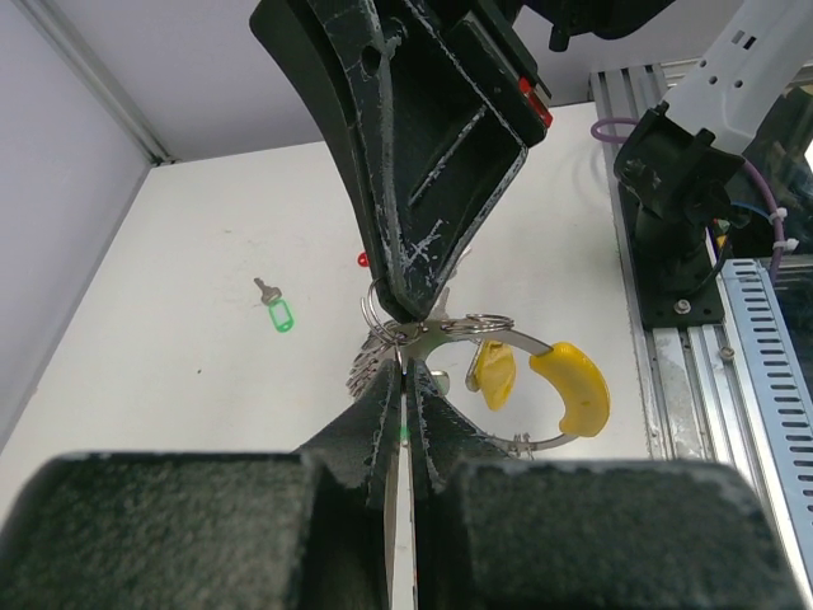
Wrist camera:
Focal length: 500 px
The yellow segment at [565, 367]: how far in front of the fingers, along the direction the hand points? 1.7 cm
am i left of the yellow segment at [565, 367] Yes
